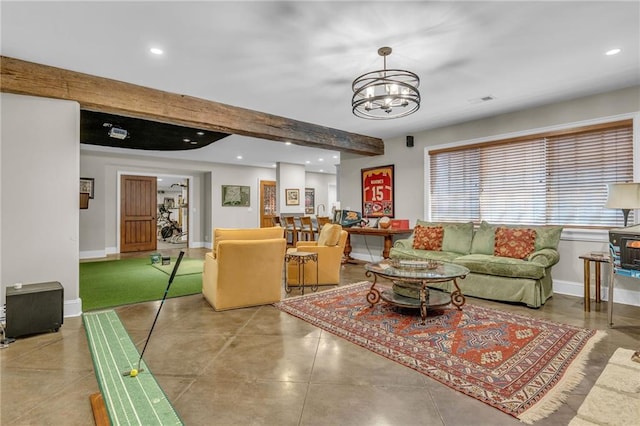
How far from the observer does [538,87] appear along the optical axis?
3.85 metres

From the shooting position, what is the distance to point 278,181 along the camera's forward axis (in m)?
9.06

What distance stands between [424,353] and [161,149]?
271 inches

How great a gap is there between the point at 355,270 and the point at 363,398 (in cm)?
395

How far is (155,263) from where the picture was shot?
21.2 ft

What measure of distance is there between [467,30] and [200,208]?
8760 millimetres

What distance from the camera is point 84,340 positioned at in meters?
2.79

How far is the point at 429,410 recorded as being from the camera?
1.81 meters

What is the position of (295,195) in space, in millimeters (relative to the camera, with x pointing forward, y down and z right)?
(9305, -501, -701)

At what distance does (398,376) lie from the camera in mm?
2170

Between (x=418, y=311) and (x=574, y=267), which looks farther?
(x=574, y=267)

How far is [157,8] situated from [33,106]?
192 centimetres

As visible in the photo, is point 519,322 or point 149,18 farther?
point 519,322

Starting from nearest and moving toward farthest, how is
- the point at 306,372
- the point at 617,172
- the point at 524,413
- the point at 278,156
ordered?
the point at 524,413, the point at 306,372, the point at 617,172, the point at 278,156

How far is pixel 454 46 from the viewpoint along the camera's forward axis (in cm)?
286

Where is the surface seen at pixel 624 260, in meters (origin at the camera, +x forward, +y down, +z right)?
(2.94, 0.43, 2.75)

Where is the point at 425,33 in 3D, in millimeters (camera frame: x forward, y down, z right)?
(2637, -1455, 855)

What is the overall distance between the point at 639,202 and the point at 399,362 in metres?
2.96

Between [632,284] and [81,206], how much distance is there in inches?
371

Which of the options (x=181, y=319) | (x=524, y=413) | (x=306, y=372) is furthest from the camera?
(x=181, y=319)

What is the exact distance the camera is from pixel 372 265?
143 inches

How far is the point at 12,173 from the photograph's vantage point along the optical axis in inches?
123

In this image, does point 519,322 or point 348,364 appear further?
point 519,322
